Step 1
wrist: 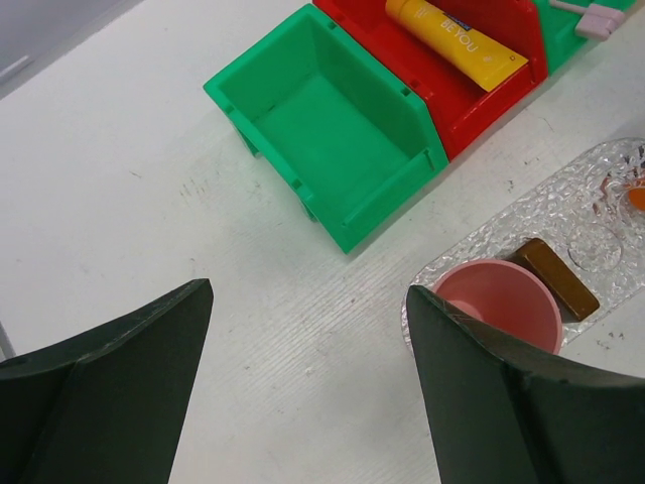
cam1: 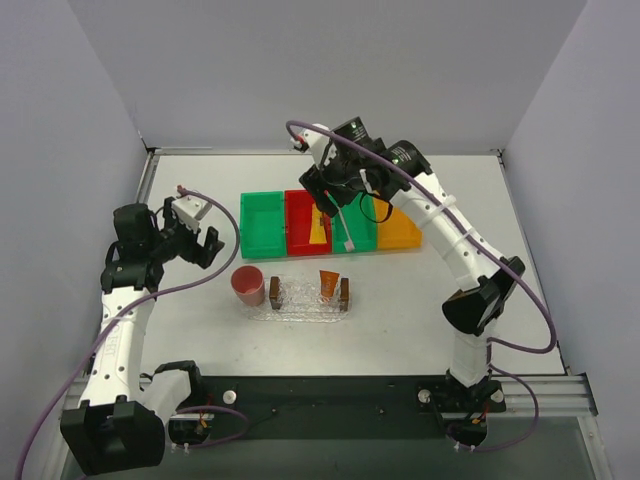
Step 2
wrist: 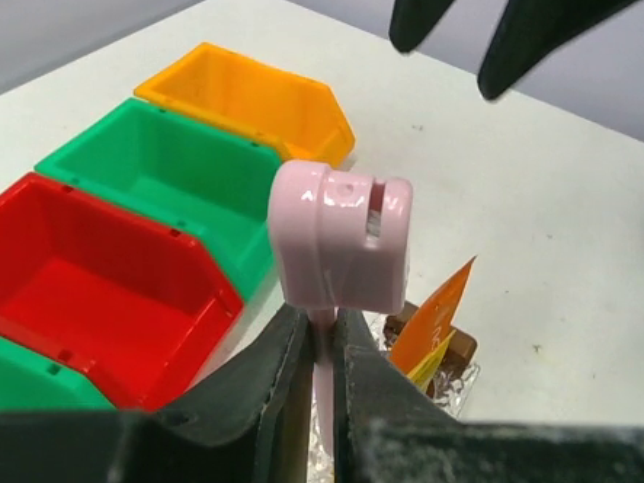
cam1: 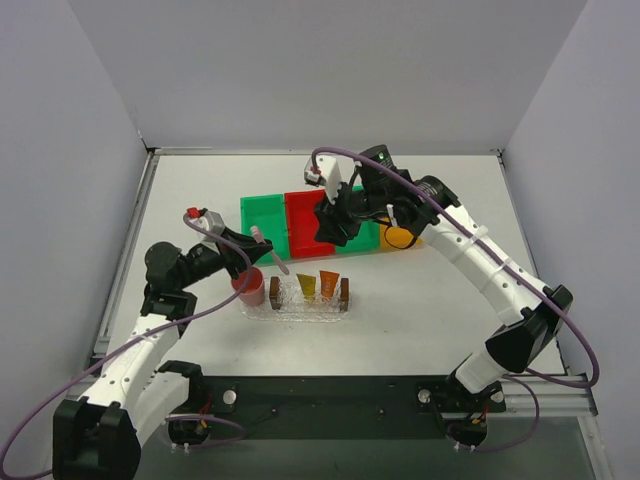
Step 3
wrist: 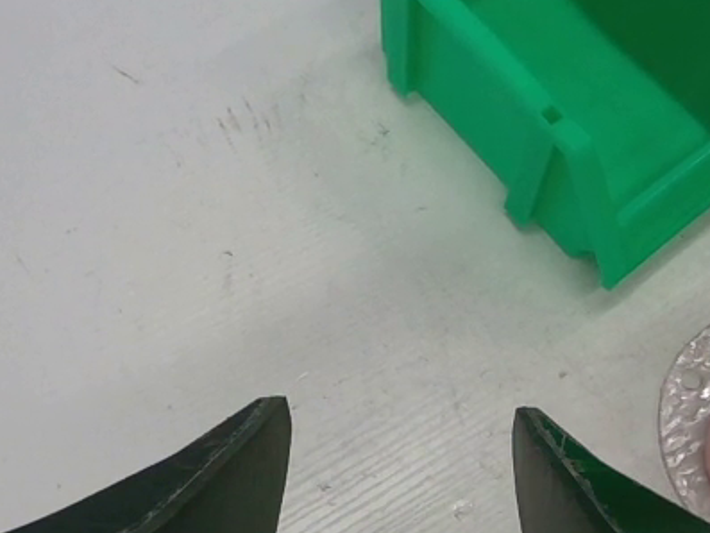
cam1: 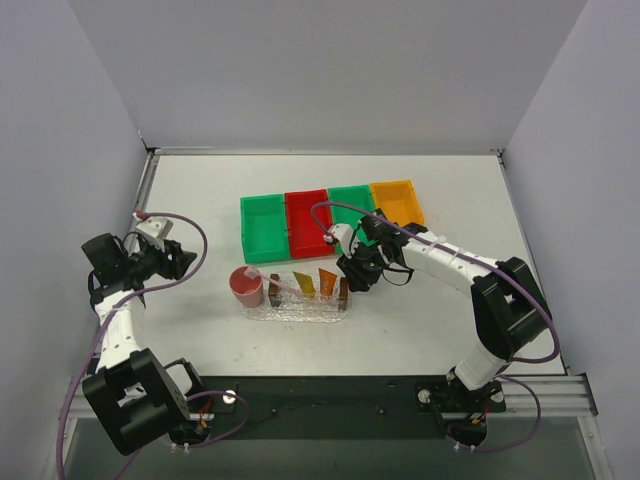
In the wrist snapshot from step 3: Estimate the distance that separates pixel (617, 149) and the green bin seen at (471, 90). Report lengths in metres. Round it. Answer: 0.08 m
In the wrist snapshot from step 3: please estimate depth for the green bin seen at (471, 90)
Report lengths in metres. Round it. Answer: 0.31 m
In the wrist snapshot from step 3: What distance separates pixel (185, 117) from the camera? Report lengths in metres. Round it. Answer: 0.36 m
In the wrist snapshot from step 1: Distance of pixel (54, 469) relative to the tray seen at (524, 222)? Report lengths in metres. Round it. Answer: 0.37 m
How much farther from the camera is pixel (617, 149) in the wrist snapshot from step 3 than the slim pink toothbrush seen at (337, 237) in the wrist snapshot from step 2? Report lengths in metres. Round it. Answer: 0.25 m
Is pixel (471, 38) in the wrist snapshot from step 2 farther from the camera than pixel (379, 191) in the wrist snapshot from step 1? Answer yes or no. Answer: yes
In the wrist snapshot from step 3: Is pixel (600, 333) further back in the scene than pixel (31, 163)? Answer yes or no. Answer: no
